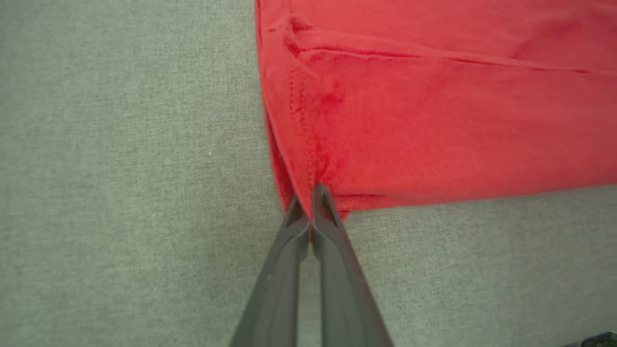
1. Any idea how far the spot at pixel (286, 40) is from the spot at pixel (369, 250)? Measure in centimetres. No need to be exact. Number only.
11
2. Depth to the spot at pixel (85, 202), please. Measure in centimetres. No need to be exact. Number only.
10
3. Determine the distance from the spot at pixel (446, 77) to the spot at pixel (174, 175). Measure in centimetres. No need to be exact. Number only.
14
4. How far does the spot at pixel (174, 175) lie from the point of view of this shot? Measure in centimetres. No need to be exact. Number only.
10
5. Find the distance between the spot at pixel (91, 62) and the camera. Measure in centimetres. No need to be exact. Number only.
12
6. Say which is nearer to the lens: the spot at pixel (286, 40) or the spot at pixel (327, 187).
spot at pixel (327, 187)
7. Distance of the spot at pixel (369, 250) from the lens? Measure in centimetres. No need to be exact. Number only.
10
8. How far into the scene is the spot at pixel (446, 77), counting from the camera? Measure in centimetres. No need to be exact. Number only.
12
